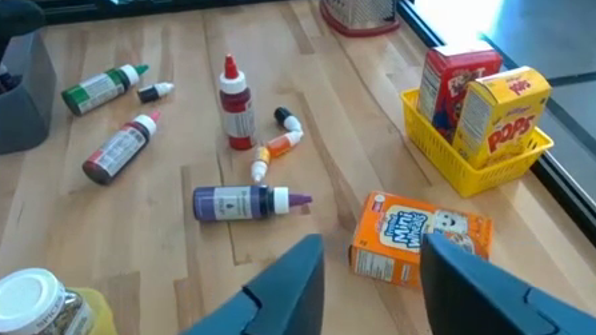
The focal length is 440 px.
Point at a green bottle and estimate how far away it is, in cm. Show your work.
Location: (90, 94)
Opposite edges: (67, 105), (146, 65)
Span in the image = √((146 - 67)² + (105 - 65)²) = 89 px
Physical span ≈ 12.1 cm
Depth = focal length × physical span / span in the image = 440 × 12.1 / 89 = 59.8 cm
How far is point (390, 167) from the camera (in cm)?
51.9
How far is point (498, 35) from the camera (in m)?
2.50
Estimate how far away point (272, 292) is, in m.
0.07
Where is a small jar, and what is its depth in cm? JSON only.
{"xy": [32, 312], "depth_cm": 26.8}
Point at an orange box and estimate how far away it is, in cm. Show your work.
Location: (398, 218)
Opposite edges: (411, 286), (430, 204)
Span in the image = √((430 - 411)² + (286 - 204)²) = 84 px
Physical span ≈ 8.1 cm
Depth = focal length × physical span / span in the image = 440 × 8.1 / 84 = 42.4 cm
